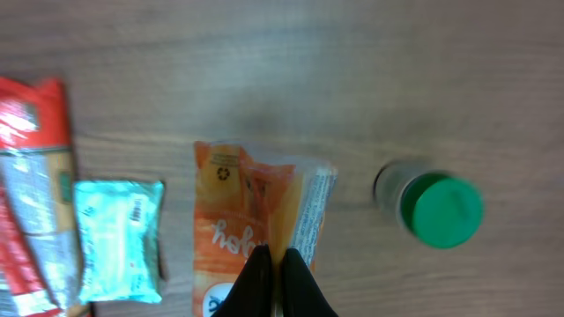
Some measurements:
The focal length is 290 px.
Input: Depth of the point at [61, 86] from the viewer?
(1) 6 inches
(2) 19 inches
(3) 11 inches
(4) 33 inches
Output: 3
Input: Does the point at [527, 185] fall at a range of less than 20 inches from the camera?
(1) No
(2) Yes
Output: 2
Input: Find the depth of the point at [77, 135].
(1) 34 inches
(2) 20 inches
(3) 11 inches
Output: 3
